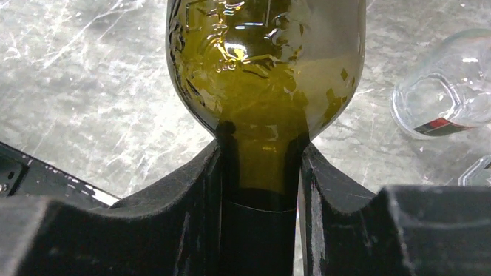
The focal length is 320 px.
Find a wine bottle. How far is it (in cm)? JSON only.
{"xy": [266, 11], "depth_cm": 10.3}
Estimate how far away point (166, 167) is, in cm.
42.7
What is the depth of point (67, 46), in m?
0.47
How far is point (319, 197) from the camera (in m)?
0.08
